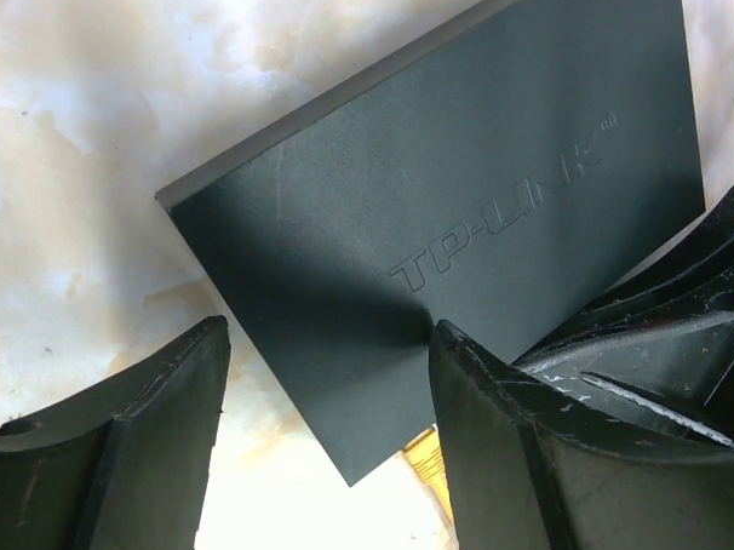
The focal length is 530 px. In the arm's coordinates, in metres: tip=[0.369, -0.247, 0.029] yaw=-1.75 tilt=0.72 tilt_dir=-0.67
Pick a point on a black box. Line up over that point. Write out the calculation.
Black box: at (462, 192)
Spot straight below the gripper: (322, 333)
Gap right in the picture ≈ 0.037 m
Gap up in the picture ≈ 0.040 m
Picture right, in the arm's axes = (cos(yaw), sin(yaw)) = (cos(-1.75), sin(-1.75)) = (-0.178, -0.984)
Picture up, in the arm's axes = (-sin(yaw), cos(yaw)) = (0.984, -0.178)
Move = gap right × picture right + gap up × picture up = 0.037 × (-0.178, -0.984) + 0.040 × (0.984, -0.178) = (0.033, -0.044) m
Target = tip + move = (0.369, -0.247) + (0.033, -0.044) = (0.402, -0.291) m
Distance to move = √(0.033² + (-0.044)²) = 0.055 m
Lined up before moving (within 0.02 m)? 0.055 ≥ 0.02, so no
